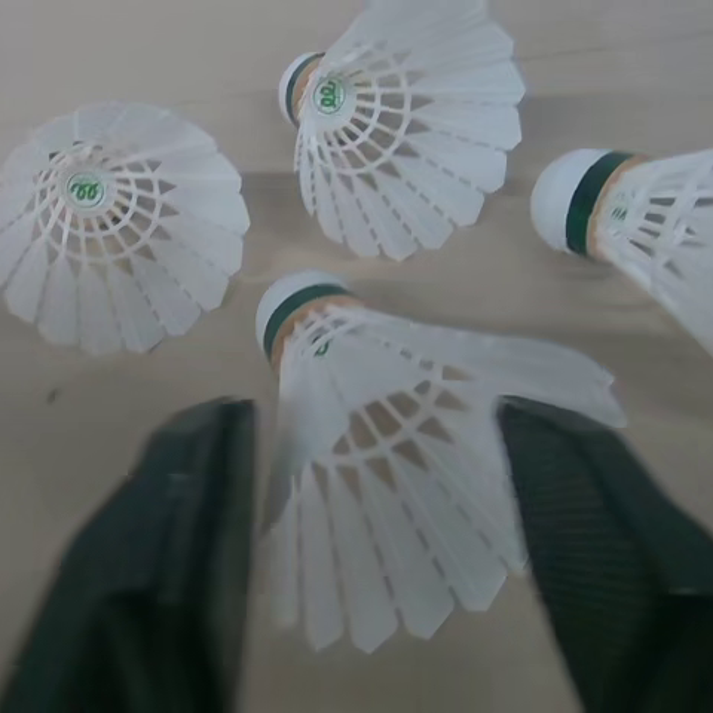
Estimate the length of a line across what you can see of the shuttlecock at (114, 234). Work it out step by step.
Physical size ≈ 6.6 cm
Edges: (82, 347), (151, 107)
Apparent size = √((151 − 82)² + (347 − 107)²) = 250 px
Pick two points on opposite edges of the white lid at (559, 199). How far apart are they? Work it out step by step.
Physical size ≈ 2.3 cm
Edges: (543, 239), (579, 151)
Apparent size = √((579 − 543)² + (239 − 151)²) = 95 px
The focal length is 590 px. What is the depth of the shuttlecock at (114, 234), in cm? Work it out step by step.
Distance from the camera = focal length × physical size ÷ apparent size = 590 × 6.6 ÷ 250 = 15.6 cm
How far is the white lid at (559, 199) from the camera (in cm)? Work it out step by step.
Distance from the camera = focal length × physical size ÷ apparent size = 590 × 2.3 ÷ 95 = 14.3 cm
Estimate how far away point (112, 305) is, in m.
0.15
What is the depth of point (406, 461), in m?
0.11
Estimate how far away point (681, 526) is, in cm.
6.4
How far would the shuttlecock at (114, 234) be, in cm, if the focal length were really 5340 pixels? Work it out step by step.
Distance from the camera = focal length × physical size ÷ apparent size = 5340 × 6.6 ÷ 250 = 141.0 cm
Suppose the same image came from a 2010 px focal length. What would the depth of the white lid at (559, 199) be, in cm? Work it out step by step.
Distance from the camera = focal length × physical size ÷ apparent size = 2010 × 2.3 ÷ 95 = 48.7 cm
